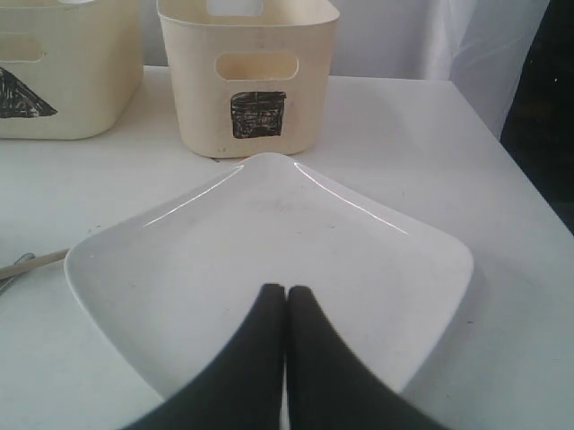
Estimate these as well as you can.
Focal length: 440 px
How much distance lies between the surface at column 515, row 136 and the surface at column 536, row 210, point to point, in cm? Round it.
The distance is about 83 centimeters.

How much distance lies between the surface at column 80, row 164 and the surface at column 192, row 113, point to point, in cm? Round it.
The distance is about 14 centimeters.

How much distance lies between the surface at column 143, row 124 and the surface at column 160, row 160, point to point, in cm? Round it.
The distance is about 10 centimeters.

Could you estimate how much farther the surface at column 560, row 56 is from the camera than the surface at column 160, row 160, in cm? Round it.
Approximately 54 centimeters.

